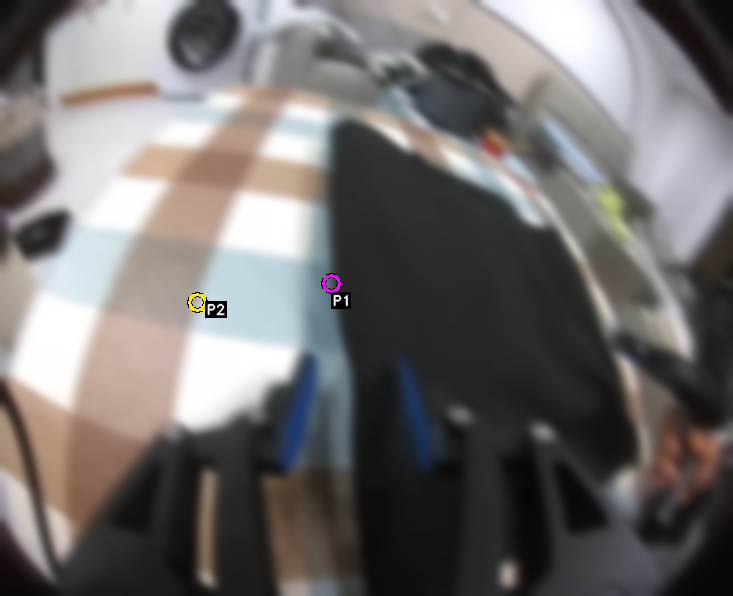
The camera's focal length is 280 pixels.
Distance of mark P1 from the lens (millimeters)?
202
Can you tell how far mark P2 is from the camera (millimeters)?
157
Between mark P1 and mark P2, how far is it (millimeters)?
94
